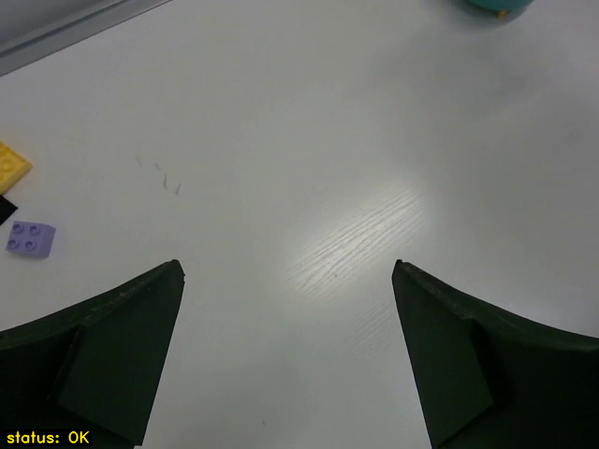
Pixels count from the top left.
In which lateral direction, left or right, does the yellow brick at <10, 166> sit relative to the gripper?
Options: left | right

left

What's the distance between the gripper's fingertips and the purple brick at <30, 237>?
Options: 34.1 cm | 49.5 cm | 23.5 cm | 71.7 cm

34.1 cm

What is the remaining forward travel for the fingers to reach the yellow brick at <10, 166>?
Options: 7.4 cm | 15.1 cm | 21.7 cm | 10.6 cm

21.7 cm

